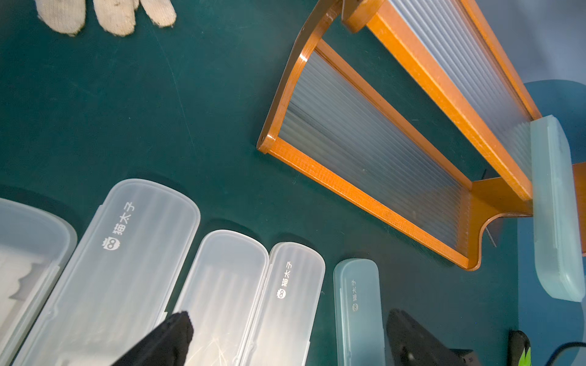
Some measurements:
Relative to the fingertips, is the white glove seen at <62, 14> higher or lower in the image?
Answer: higher
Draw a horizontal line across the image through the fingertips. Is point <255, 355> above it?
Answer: no
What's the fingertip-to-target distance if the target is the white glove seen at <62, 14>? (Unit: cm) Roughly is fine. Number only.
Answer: 28
